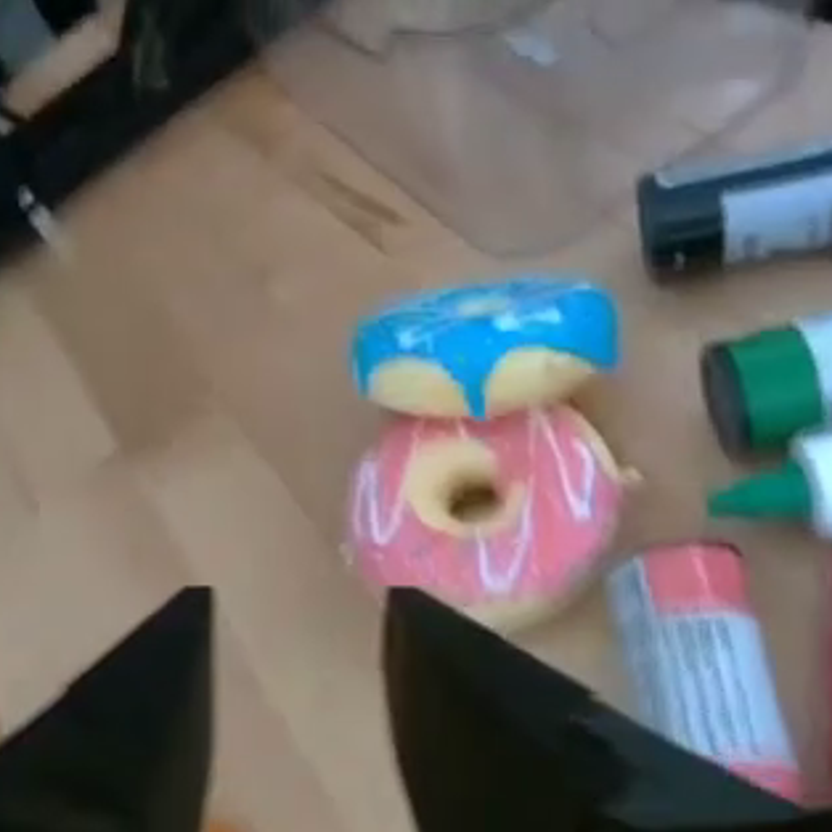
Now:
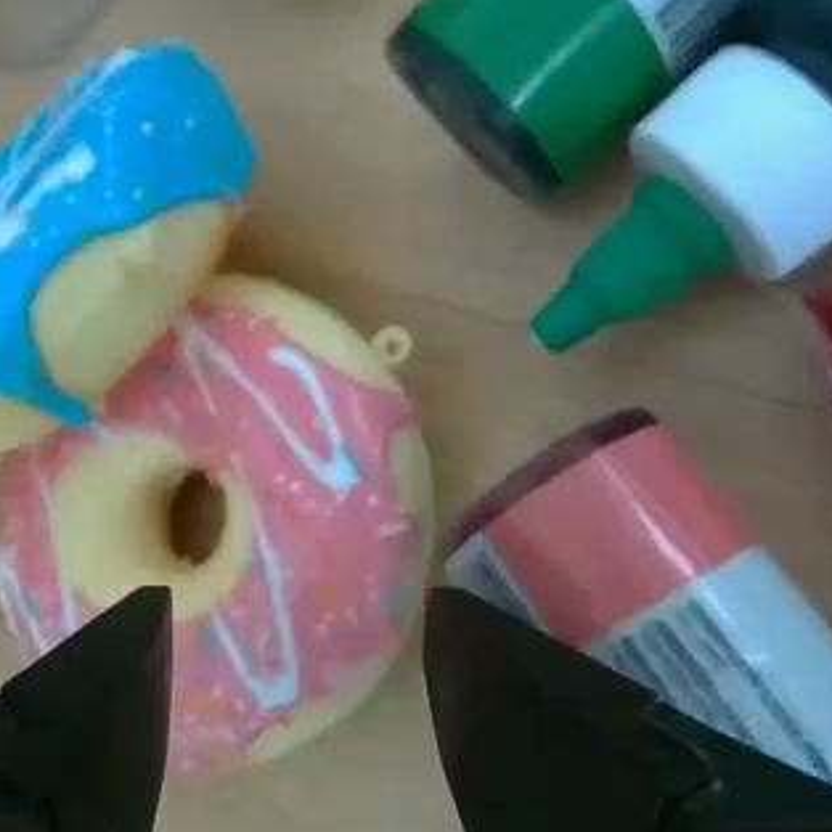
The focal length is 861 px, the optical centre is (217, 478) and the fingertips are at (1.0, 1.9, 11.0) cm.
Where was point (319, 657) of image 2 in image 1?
[526, 582]
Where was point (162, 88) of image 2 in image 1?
[597, 308]
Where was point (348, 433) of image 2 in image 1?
[593, 495]
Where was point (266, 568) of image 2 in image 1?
[521, 530]
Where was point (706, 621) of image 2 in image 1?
[723, 628]
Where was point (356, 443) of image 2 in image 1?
[595, 502]
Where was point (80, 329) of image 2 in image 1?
[511, 379]
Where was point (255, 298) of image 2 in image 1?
[577, 418]
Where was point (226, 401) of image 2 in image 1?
[540, 452]
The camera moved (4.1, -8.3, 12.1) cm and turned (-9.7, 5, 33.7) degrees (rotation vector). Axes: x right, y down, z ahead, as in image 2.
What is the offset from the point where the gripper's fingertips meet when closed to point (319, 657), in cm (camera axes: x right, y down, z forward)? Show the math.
Match in image 1: (526, 582)
Lens distortion: small
With the camera's turn undone = (526, 582) rotated by (9.7, -5, -33.7) degrees = (414, 279)
Disparity in y = 279 − 657 = -378 px
Pixels from centre = 279 − 478 = -199 px
Depth = (focal length × move down − pixels from centre × move ahead) ÷ disparity = (861 × (-8.3) − (-199) × 12.1) ÷ (-378) = (-7146.3 − (-2407.9)) ÷ (-378) = -4738.4 ÷ (-378) = 12.5 cm
Right of the camera = (x − centre x) × depth ÷ focal length = (319 − 217) × 12.5 ÷ 861 = 1.5 cm
Down from the camera = (y − centre y) × depth ÷ focal length = (657 − 478) × 12.5 ÷ 861 = 2.6 cm
From the fingertips = (right, down, depth) − fingertips = (1.5, 2.6, 12.5) − (1.0, 1.9, 11.0) = (0.5, 0.7, 1.5) cm
If I closed now, would that point be between the fingertips? maybe
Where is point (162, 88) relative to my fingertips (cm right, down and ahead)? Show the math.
Match in image 1: (597, 308)
Lens distortion: small
With the camera's turn undone = (597, 308) rotated by (9.7, -5, -33.7) degrees = (332, -8)
Disparity in x = 332 − 162 = 170 px
Pixels from centre = 332 − 217 = 115 px
Depth = (focal length × move right − pixels from centre × move ahead) ÷ disparity = (861 × 4.1 − 115 × 12.1) ÷ 170 = (3530.1 − 1391.5) ÷ 170 = 2138.6 ÷ 170 = 12.6 cm
Right of the camera = (x − centre x) × depth ÷ focal length = (162 − 217) × 12.6 ÷ 861 = -0.8 cm
Down from the camera = (y − centre y) × depth ÷ focal length = (88 − 478) × 12.6 ÷ 861 = -5.7 cm
From the fingertips = (right, down, depth) − fingertips = (-0.8, -5.7, 12.6) − (1.0, 1.9, 11.0) = (-1.8, -7.6, 1.6) cm
If I closed now, would that point be between the fingertips? no
